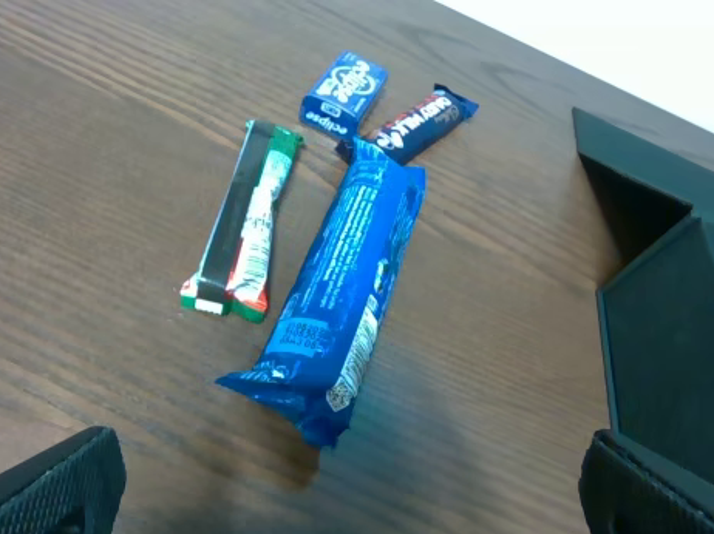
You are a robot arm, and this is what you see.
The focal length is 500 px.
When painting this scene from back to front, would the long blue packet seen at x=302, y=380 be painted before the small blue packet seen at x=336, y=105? no
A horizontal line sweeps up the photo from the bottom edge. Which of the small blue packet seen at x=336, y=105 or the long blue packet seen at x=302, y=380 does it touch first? the long blue packet
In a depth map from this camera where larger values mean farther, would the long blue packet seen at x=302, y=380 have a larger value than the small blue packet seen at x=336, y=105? no
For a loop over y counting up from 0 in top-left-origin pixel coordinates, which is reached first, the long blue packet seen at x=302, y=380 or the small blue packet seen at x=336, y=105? the small blue packet
